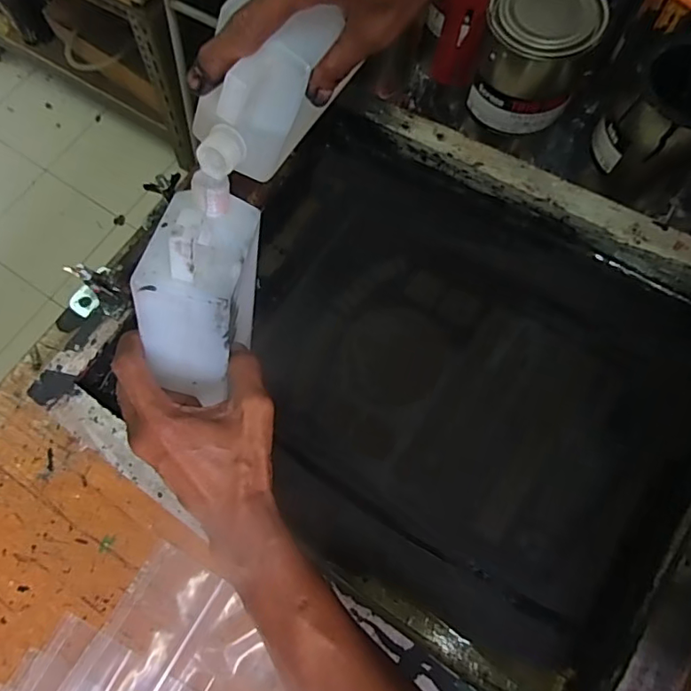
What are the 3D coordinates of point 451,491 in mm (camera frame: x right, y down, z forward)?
(93, 132, 481)

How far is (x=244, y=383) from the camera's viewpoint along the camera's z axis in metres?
0.348

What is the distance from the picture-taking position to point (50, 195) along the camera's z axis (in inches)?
55.58

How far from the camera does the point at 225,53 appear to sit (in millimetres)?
280

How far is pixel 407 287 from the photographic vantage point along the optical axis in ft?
1.833

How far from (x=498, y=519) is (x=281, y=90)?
38.0 centimetres

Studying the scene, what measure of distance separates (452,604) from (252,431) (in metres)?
0.240

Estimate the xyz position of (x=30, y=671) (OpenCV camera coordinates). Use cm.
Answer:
(-27.4, 28.4, 43.9)

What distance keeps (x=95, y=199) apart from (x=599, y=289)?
135.0 cm

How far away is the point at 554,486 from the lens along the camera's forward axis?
49.0 cm

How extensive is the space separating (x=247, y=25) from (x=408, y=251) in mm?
324

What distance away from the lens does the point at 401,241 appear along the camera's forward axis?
574mm

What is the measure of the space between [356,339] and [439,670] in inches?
11.59

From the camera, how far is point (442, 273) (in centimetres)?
56.1

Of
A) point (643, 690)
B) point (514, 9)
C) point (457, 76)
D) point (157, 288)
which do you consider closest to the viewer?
point (157, 288)

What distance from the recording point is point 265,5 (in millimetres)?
267

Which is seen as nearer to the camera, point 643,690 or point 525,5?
point 643,690

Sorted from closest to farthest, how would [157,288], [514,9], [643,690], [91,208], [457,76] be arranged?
[157,288]
[643,690]
[514,9]
[457,76]
[91,208]

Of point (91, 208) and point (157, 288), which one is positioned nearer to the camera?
point (157, 288)

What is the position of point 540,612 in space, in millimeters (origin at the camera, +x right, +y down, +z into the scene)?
(157, 218, 436)

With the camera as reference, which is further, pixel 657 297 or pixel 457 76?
pixel 457 76

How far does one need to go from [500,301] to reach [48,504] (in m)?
0.483

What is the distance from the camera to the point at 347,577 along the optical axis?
0.447 metres
